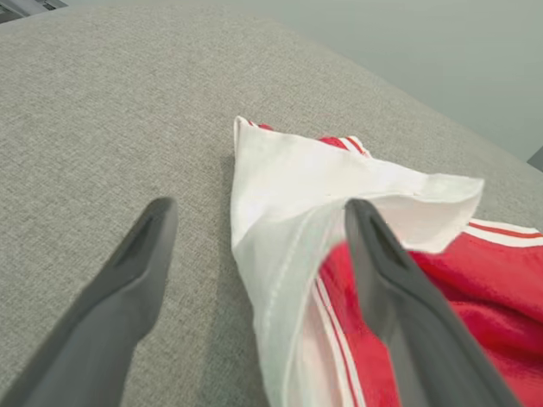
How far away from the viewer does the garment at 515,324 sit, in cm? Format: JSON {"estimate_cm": 19.2}
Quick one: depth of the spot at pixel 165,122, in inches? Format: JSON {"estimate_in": 9.3}
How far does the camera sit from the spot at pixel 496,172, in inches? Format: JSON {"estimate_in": 13.5}
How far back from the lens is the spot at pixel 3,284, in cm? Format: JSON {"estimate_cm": 14.9}
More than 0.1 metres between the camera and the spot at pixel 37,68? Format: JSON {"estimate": true}
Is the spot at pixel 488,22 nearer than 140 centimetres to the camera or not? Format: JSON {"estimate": true}
